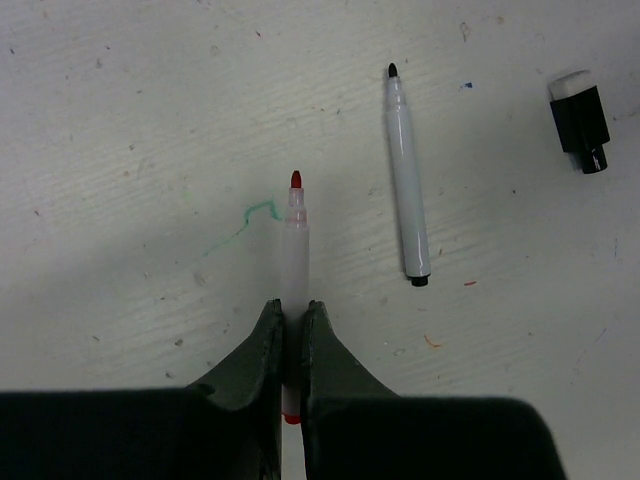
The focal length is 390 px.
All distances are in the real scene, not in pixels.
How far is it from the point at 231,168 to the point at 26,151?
7.5 cm

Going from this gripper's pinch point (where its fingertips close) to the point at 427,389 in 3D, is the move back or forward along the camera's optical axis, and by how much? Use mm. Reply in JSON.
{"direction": "forward", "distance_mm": 30}

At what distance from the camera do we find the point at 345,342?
6.68 inches

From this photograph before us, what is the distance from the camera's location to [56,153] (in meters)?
0.14

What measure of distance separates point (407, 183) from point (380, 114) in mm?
29

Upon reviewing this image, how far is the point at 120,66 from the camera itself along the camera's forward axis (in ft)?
0.46

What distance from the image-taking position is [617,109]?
16.3 cm

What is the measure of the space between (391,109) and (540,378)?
5.61 inches

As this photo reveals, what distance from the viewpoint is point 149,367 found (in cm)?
16.3

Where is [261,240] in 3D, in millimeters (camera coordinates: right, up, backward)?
(-26, 1, -158)

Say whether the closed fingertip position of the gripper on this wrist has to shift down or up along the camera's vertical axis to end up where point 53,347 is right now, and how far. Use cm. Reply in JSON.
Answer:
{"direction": "down", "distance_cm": 1.8}

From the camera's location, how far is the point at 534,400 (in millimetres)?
185

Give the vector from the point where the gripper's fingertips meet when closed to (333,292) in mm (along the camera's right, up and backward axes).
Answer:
(11, 4, -17)

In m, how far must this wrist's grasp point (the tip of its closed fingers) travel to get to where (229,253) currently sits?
0.04

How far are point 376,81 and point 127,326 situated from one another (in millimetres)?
140

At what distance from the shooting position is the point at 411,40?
0.491 feet

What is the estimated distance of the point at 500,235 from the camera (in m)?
0.17

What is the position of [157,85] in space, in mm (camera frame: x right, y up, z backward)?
(-63, 59, -144)

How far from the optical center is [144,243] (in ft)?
0.50

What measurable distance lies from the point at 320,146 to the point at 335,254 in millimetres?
44

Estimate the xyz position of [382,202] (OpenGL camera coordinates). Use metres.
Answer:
(0.023, 0.017, -0.160)

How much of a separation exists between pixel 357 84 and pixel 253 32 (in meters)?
0.04
